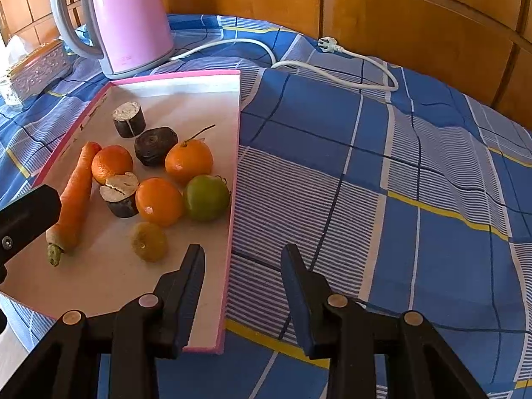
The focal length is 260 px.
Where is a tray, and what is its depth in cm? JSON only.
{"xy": [102, 276], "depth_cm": 16.3}
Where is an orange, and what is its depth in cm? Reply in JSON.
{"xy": [159, 202], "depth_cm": 17.5}
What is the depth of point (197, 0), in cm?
46.2
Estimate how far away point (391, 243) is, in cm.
17.5
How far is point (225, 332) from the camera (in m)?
0.139
